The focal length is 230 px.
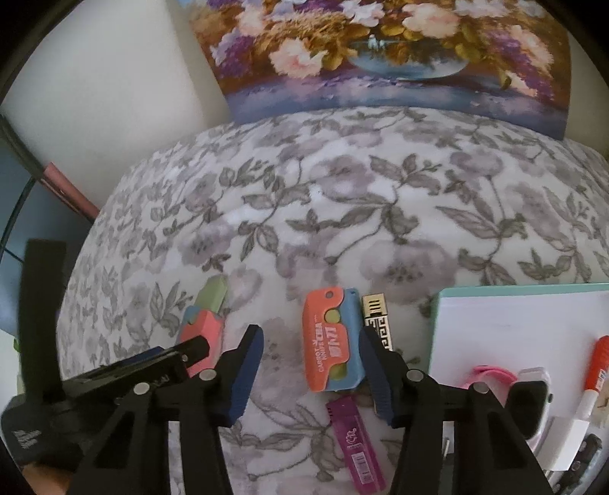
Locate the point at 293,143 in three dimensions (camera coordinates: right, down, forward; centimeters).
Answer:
(-2.0, -16.8, 28.3)

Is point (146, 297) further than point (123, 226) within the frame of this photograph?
No

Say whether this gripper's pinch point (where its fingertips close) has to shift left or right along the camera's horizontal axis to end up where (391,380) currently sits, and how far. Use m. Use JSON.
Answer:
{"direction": "right", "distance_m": 0.028}

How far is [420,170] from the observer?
205 mm

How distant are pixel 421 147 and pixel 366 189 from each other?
0.09m

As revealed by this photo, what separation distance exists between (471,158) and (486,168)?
21 mm

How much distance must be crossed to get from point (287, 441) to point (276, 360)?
6.7 centimetres

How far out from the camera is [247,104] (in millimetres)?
326

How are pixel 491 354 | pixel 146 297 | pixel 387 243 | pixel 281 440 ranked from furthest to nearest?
pixel 146 297 > pixel 387 243 > pixel 281 440 > pixel 491 354

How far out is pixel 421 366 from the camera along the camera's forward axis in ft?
0.45

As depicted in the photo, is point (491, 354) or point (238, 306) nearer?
point (491, 354)

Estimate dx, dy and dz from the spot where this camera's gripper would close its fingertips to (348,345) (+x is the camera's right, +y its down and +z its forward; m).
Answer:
(0.024, 0.013, 0.014)

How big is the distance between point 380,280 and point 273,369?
0.11 meters

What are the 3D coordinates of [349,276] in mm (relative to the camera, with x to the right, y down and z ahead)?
(33, 6, 182)

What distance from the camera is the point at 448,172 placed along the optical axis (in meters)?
0.19

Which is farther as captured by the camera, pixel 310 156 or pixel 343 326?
pixel 310 156

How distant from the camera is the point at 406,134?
23.4 centimetres

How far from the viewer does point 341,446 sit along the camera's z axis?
12.2cm

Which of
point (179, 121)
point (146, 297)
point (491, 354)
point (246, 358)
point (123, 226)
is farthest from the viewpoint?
point (179, 121)

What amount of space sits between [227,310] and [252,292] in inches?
1.17

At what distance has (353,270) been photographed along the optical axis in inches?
7.22

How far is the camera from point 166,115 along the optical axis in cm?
41.9

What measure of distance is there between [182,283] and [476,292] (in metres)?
0.28

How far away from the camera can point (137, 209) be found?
366 mm

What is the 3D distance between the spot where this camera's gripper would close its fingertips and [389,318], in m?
0.07

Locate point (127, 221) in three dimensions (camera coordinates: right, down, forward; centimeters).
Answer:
(-36.8, -9.5, 36.4)

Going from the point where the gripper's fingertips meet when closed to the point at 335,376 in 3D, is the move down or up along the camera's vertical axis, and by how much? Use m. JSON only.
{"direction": "down", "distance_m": 0.032}
